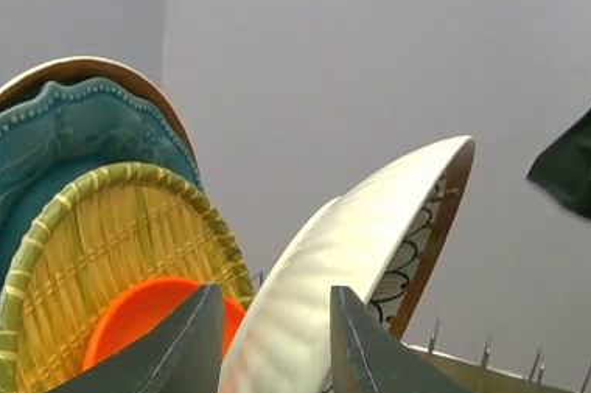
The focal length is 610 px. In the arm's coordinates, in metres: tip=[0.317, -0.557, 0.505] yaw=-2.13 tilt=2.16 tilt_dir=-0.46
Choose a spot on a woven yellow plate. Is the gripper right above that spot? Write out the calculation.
Woven yellow plate: at (111, 257)
Spot straight below the gripper: (267, 353)
Gap right in the picture ≈ -0.074 m
Gap up in the picture ≈ 0.125 m
Picture right, in the arm's axes = (cos(yaw), sin(yaw)) = (cos(-2.13), sin(-2.13)) = (-0.531, -0.848)
Picture up, in the arm's axes = (-sin(yaw), cos(yaw)) = (0.848, -0.531)
Move = gap right × picture right + gap up × picture up = -0.074 × (-0.531, -0.848) + 0.125 × (0.848, -0.531) = (0.145, -0.004) m
Target = tip + move = (0.317, -0.557) + (0.145, -0.004) = (0.462, -0.561) m
Length of the move = √(0.145² + (-0.004)²) = 0.145 m
Lined up (within 0.02 m)? 0.145 ≥ 0.02, so no
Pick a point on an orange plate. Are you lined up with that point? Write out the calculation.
Orange plate: at (139, 311)
Spot straight below the gripper: (267, 353)
Gap right in the picture ≈ -0.059 m
Gap up in the picture ≈ 0.121 m
Picture right, in the arm's axes = (cos(yaw), sin(yaw)) = (cos(-2.13), sin(-2.13)) = (-0.531, -0.848)
Picture up, in the arm's axes = (-sin(yaw), cos(yaw)) = (0.848, -0.531)
Move = gap right × picture right + gap up × picture up = -0.059 × (-0.531, -0.848) + 0.121 × (0.848, -0.531) = (0.134, -0.014) m
Target = tip + move = (0.317, -0.557) + (0.134, -0.014) = (0.451, -0.571) m
Length of the move = √(0.134² + (-0.014)²) = 0.135 m
Lined up (within 0.02 m)? 0.135 ≥ 0.02, so no
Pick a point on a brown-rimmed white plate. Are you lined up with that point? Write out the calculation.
Brown-rimmed white plate: at (336, 257)
Spot straight below the gripper: (267, 353)
Gap right in the picture ≈ 0.014 m
Gap up in the picture ≈ 0.013 m
Picture right, in the arm's axes = (cos(yaw), sin(yaw)) = (cos(-2.13), sin(-2.13)) = (-0.531, -0.848)
Picture up, in the arm's axes = (-sin(yaw), cos(yaw)) = (0.848, -0.531)
Move = gap right × picture right + gap up × picture up = 0.014 × (-0.531, -0.848) + 0.013 × (0.848, -0.531) = (0.004, -0.019) m
Target = tip + move = (0.317, -0.557) + (0.004, -0.019) = (0.321, -0.576) m
Length of the move = √(0.004² + (-0.019)²) = 0.019 m
Lined up (within 0.02 m)? 0.019 < 0.02, so yes
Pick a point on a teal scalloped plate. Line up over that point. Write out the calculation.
Teal scalloped plate: at (33, 194)
Spot straight below the gripper: (267, 353)
Gap right in the picture ≈ -0.102 m
Gap up in the picture ≈ 0.103 m
Picture right, in the arm's axes = (cos(yaw), sin(yaw)) = (cos(-2.13), sin(-2.13)) = (-0.531, -0.848)
Picture up, in the arm's axes = (-sin(yaw), cos(yaw)) = (0.848, -0.531)
Move = gap right × picture right + gap up × picture up = -0.102 × (-0.531, -0.848) + 0.103 × (0.848, -0.531) = (0.142, 0.032) m
Target = tip + move = (0.317, -0.557) + (0.142, 0.032) = (0.459, -0.525) m
Length of the move = √(0.142² + 0.032²) = 0.146 m
Lined up to begin with (within 0.02 m)? 0.146 ≥ 0.02, so no
